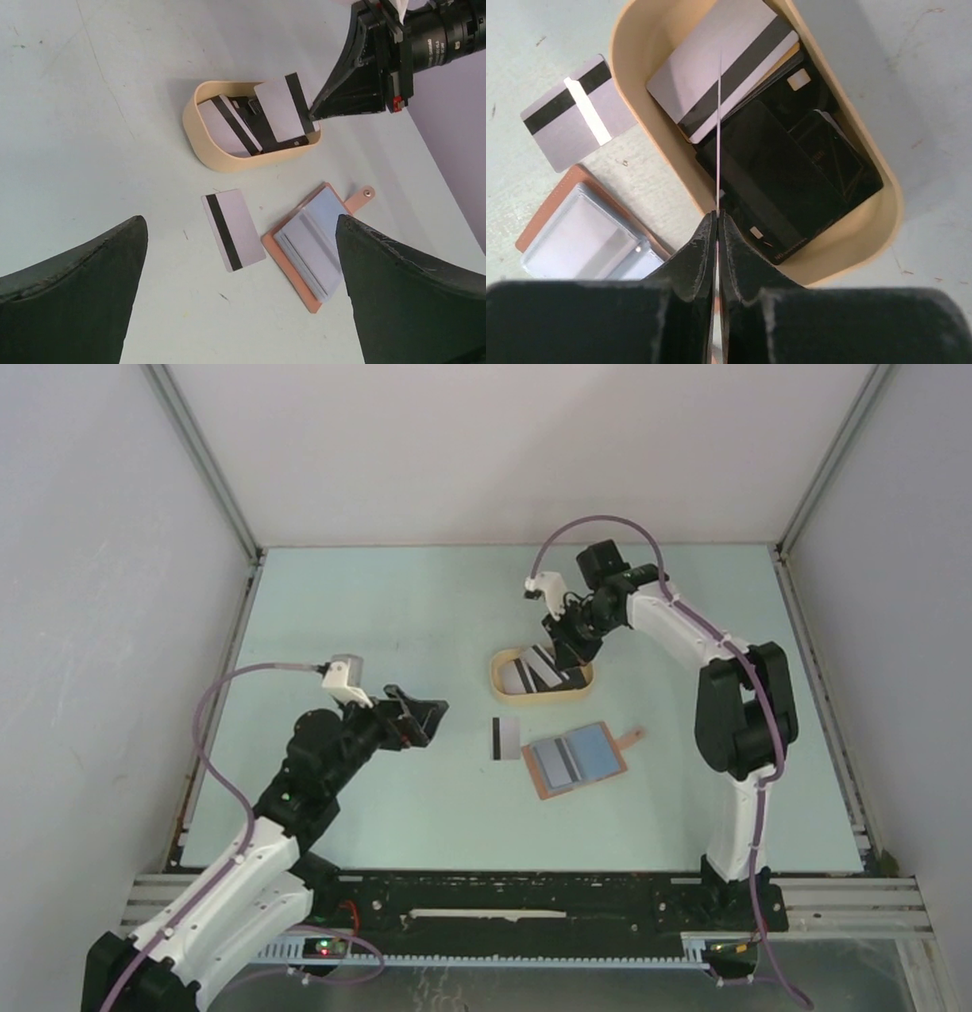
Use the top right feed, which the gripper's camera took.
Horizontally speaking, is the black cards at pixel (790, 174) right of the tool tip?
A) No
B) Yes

B

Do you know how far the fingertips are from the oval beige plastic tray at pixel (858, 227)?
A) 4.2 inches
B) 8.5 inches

A

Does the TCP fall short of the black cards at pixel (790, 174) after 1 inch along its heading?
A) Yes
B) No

A

